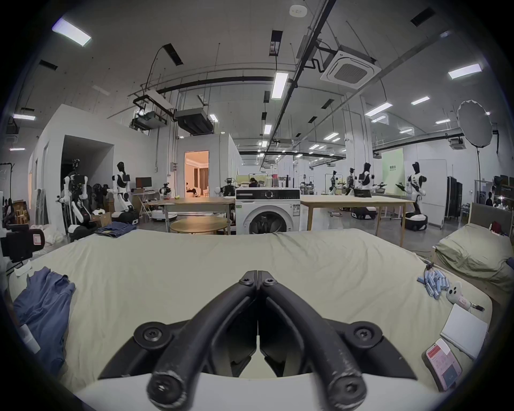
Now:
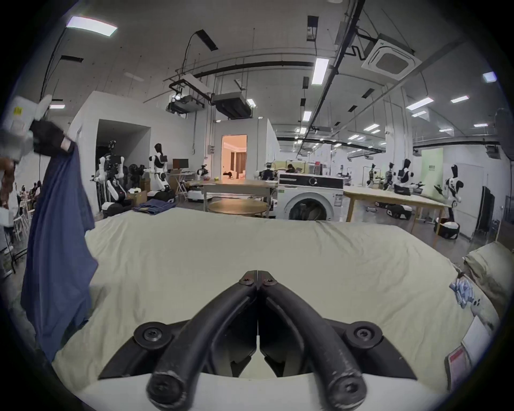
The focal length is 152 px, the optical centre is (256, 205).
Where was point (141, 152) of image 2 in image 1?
[104, 172]
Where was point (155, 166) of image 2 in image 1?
[118, 186]
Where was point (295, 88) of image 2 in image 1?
[257, 102]
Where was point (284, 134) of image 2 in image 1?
[246, 148]
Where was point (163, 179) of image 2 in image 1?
[126, 199]
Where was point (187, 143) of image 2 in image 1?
[150, 160]
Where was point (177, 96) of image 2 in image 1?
[141, 112]
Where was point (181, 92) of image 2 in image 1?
[145, 108]
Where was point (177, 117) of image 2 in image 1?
[140, 134]
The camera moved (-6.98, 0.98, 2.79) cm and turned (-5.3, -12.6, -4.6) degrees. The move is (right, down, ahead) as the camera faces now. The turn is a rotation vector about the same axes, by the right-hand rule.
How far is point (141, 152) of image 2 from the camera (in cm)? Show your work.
In image 1: (104, 172)
Lens distortion: too large to triangulate
Depth ≈ 397.0 cm
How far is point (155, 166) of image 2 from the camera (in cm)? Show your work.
In image 1: (118, 186)
Lens distortion: too large to triangulate
Depth ≈ 314.3 cm
